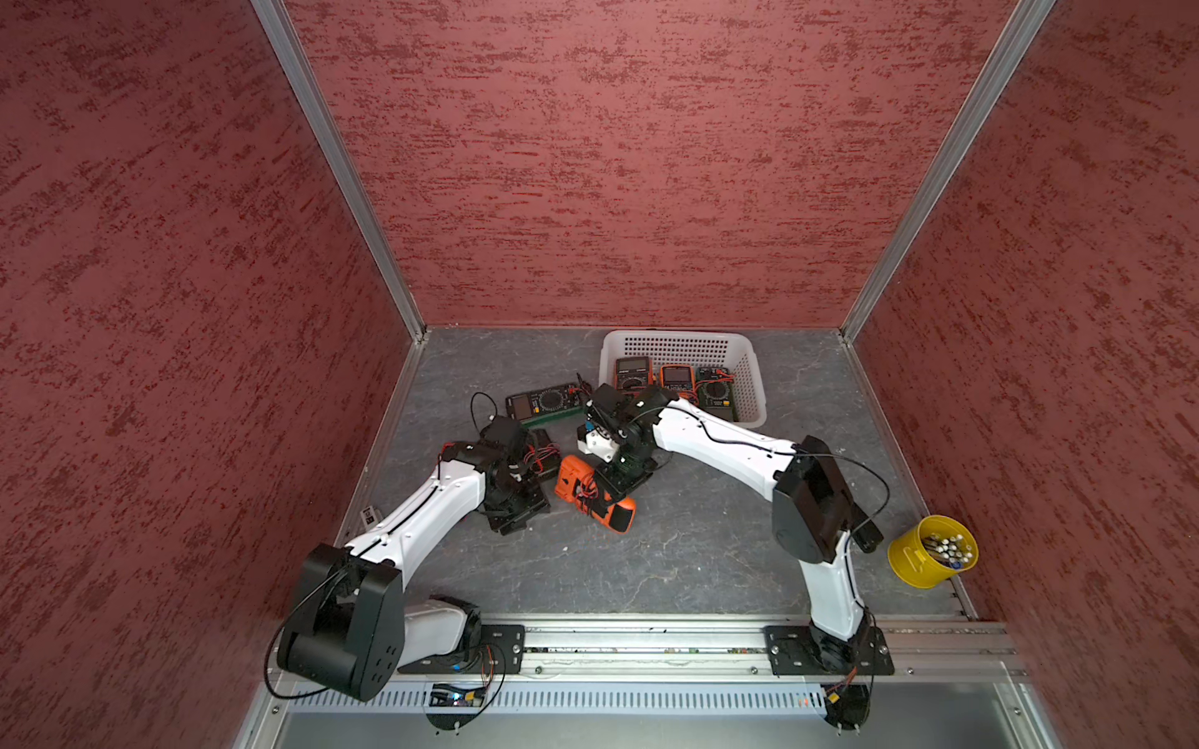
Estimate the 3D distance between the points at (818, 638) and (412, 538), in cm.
60.3
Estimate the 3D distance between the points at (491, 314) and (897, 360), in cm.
103.3
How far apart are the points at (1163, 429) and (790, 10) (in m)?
0.773
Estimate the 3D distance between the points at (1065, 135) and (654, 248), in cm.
70.3
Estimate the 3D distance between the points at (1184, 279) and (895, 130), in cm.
50.5
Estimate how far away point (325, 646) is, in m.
0.418
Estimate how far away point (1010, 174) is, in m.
0.773
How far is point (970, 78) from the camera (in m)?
0.802
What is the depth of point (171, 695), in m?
0.576
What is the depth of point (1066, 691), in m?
0.673
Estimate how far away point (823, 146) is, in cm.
88.9
